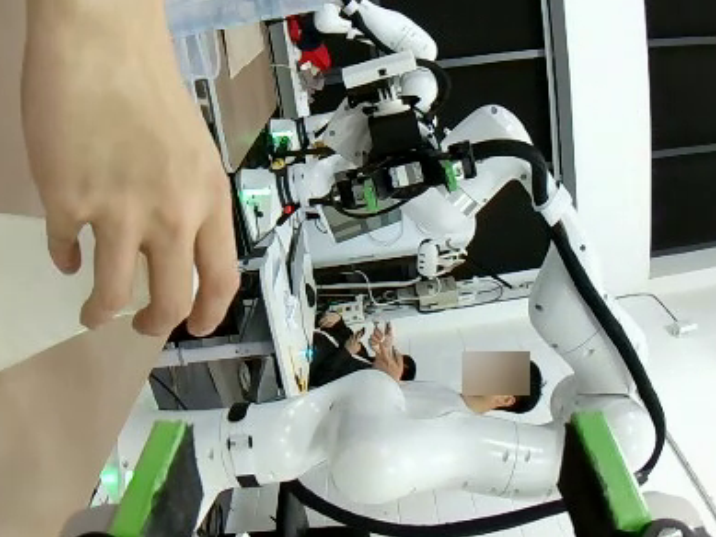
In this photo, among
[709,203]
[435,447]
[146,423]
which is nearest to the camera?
[435,447]

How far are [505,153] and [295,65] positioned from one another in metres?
3.602

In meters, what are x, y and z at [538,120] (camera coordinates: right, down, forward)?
(1.345, -1.105, 4.766)

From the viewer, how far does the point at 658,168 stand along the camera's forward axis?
4672 mm

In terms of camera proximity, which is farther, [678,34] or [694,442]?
[678,34]

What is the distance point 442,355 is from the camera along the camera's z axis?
4.717 meters

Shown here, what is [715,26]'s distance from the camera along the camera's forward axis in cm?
413.2

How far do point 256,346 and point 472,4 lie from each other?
3.296 meters

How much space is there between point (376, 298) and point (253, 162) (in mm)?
3199

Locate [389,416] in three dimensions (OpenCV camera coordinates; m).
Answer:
(0.039, 0.189, 0.833)

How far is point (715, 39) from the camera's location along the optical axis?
13.645ft

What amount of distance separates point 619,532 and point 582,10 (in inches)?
182.09

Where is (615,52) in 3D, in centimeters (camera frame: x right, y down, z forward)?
(179.0, -150.3, 423.0)

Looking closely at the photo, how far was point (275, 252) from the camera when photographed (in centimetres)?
215.4

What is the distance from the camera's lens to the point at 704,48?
4.216 meters

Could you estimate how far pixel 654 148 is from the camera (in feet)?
15.087

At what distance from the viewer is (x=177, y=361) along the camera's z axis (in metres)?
2.147

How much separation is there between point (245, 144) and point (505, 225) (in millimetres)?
3411

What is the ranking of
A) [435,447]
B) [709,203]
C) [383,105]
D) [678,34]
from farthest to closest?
1. [709,203]
2. [678,34]
3. [435,447]
4. [383,105]

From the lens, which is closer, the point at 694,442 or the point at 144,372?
the point at 144,372

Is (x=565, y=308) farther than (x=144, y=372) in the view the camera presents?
Yes

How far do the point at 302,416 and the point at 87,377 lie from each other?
384mm

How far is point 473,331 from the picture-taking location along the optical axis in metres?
4.908
